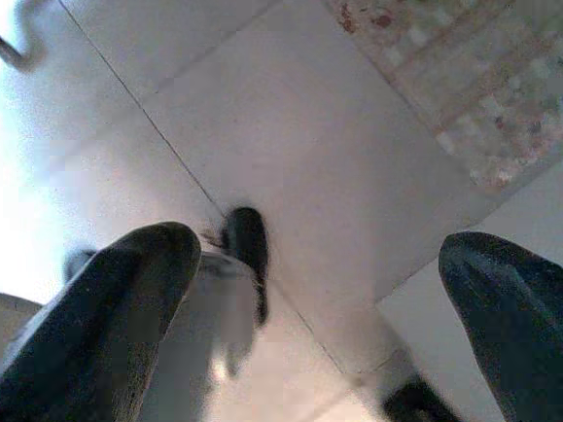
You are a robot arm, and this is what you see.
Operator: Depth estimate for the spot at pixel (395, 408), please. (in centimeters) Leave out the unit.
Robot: 64.5
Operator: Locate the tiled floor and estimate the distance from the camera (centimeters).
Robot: (293, 116), 63.8 cm
